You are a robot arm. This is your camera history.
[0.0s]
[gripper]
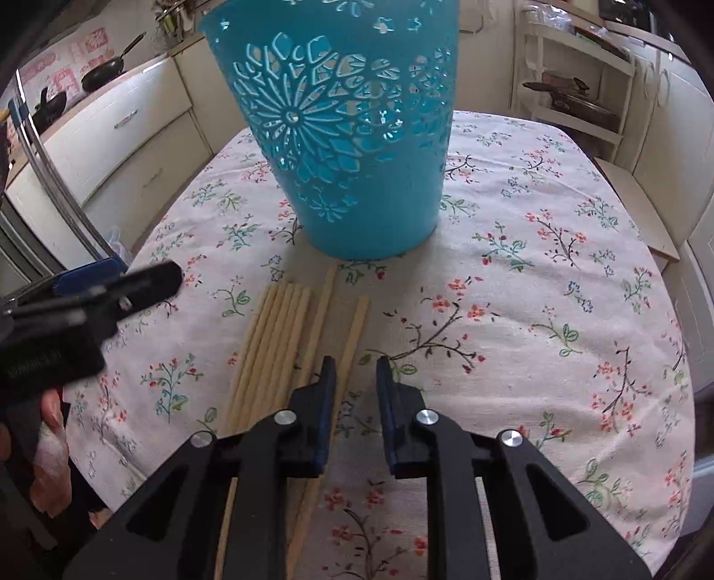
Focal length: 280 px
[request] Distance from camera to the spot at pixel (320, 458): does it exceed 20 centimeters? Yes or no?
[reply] no
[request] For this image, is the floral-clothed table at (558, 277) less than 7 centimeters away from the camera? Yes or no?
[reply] no
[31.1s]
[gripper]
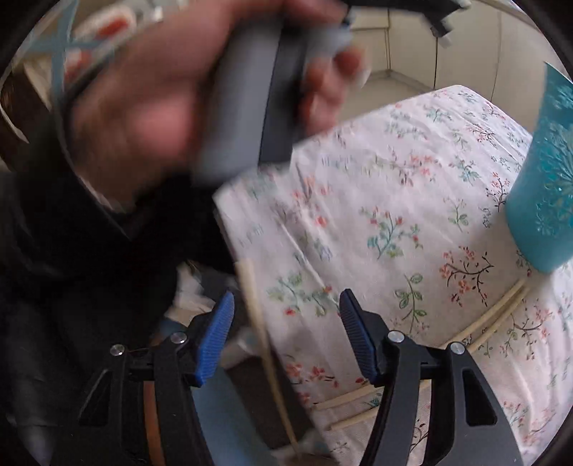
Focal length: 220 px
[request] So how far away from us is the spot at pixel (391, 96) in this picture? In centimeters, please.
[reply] 94.6 centimeters
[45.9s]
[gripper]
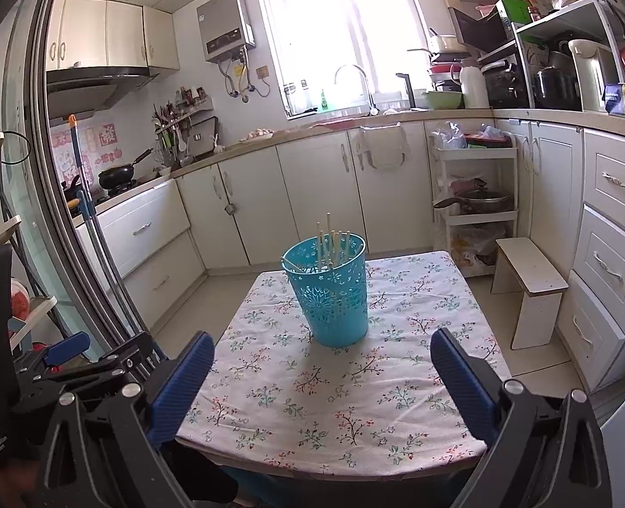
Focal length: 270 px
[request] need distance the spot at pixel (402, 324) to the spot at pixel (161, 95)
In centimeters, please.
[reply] 237.2 centimeters
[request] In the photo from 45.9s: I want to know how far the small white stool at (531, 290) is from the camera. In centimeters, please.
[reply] 59.6 centimeters
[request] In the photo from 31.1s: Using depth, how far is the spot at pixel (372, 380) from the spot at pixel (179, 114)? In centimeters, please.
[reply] 10.5 centimeters
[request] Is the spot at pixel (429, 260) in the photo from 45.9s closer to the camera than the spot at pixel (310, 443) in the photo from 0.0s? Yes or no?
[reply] no
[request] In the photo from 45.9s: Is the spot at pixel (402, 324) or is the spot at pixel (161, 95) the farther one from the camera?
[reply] the spot at pixel (161, 95)
